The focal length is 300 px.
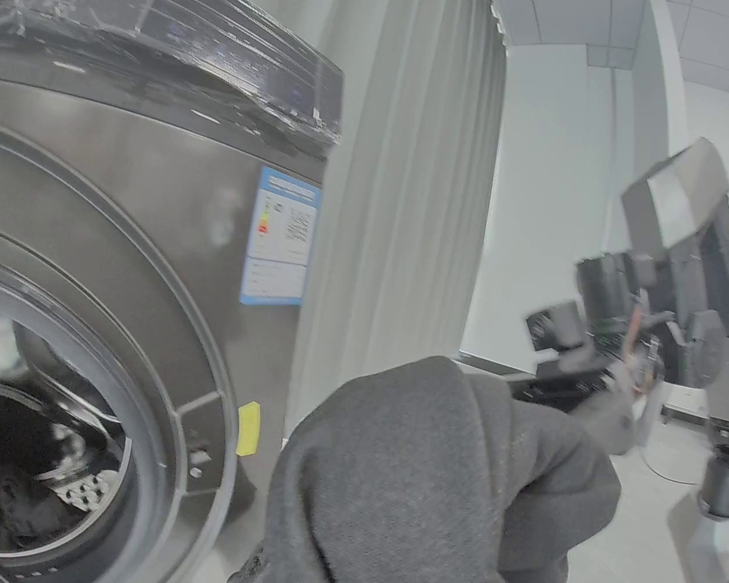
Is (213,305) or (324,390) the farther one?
(324,390)

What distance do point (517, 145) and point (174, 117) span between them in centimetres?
254.6

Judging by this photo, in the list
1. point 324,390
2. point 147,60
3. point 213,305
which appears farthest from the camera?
point 324,390

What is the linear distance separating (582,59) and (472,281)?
2.156 meters

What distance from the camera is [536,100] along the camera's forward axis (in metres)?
1.977

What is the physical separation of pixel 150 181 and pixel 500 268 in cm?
234.0

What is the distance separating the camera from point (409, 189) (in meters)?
1.227

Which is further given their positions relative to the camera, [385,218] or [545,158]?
[545,158]

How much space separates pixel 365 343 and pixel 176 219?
42.37 inches

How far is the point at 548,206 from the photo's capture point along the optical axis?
6.508ft

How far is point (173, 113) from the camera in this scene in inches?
6.11

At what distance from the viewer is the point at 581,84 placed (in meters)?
1.789

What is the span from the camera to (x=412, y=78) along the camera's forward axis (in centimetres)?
105.6

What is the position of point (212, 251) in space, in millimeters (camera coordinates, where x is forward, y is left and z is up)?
(203, 110, 29)

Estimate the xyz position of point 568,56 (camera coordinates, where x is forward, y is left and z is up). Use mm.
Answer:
(1807, -1684, 1986)

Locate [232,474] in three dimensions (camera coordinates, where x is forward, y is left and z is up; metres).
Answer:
(0.249, 0.129, -0.177)

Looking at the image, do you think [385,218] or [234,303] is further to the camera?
[385,218]

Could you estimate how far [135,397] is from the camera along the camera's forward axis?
6.97 inches

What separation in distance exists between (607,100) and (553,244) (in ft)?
4.275

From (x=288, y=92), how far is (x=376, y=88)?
35.07 inches

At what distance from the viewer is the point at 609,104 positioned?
1.702 metres

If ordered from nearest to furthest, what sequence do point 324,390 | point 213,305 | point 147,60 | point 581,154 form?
point 147,60, point 213,305, point 324,390, point 581,154

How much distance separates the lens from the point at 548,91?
1.921m
